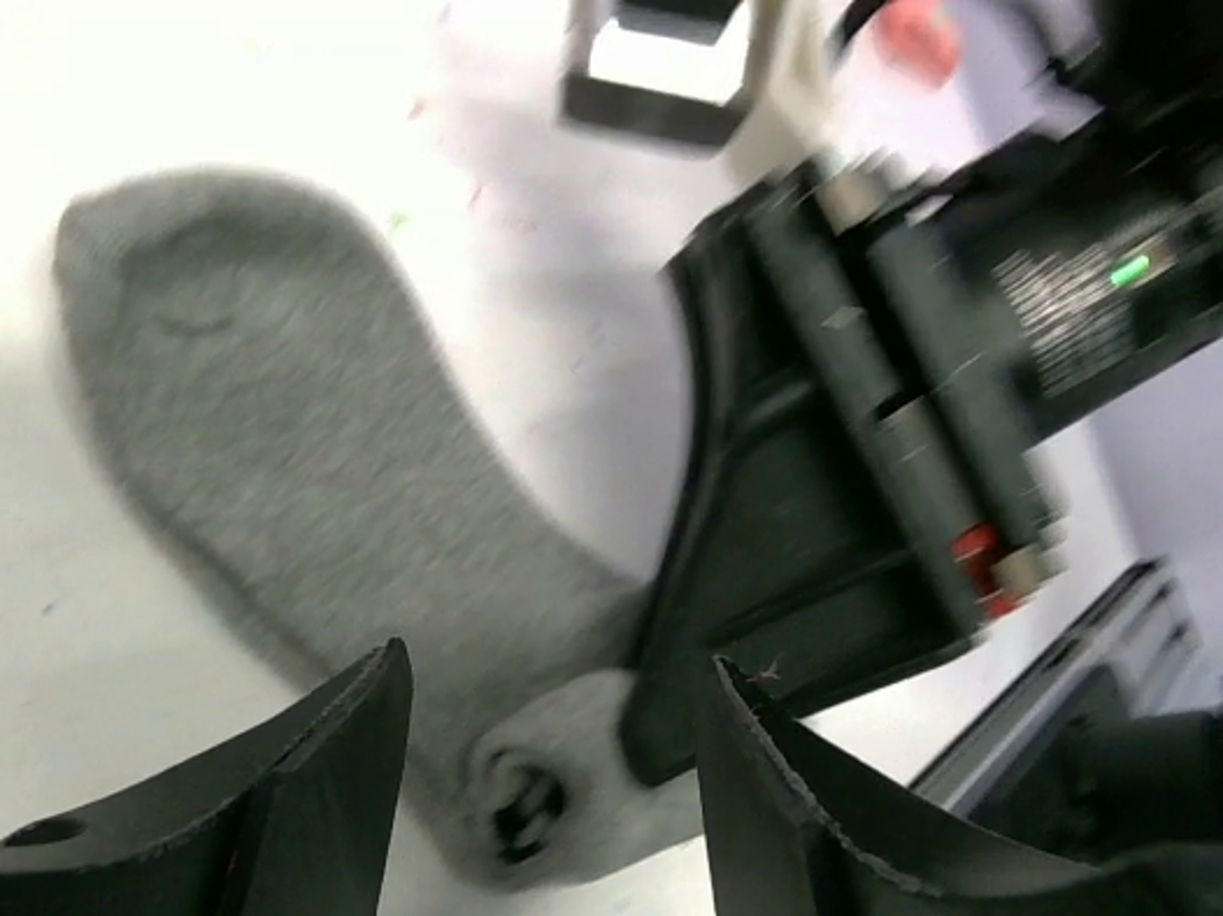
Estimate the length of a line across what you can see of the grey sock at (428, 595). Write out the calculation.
Real size ≈ 17.7 cm
Opposite edges: (115, 189), (633, 861)
Apparent size = √((633 − 115)² + (861 − 189)²) = 848 px
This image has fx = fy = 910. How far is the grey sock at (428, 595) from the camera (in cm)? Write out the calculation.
Distance from the camera = focal length × real size ÷ apparent size = 910 × 17.7 ÷ 848 = 19.0 cm
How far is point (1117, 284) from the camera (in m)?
0.177
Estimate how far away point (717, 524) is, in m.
0.186
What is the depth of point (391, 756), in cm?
13.8
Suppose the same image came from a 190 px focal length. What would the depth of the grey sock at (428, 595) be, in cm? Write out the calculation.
Distance from the camera = focal length × real size ÷ apparent size = 190 × 17.7 ÷ 848 = 4.0 cm
